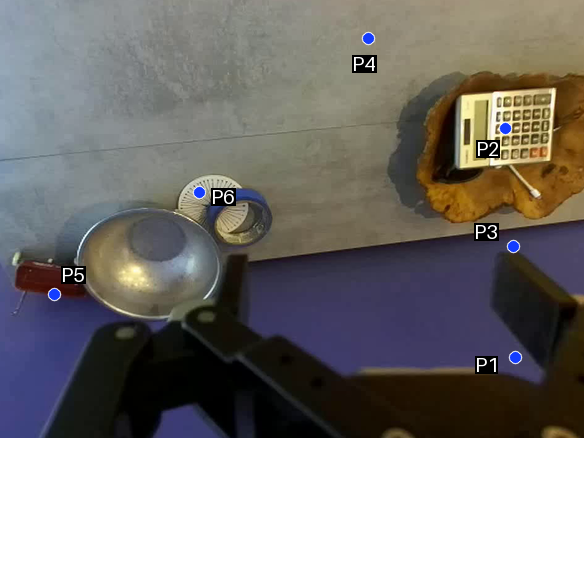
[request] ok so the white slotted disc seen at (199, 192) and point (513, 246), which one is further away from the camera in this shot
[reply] point (513, 246)
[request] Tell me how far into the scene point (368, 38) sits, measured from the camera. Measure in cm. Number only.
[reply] 58.9
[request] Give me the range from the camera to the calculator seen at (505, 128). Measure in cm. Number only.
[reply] 63.5
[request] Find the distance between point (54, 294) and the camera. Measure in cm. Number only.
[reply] 66.0
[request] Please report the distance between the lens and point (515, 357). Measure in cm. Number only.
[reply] 60.5
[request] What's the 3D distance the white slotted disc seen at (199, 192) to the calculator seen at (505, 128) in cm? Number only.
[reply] 44.2
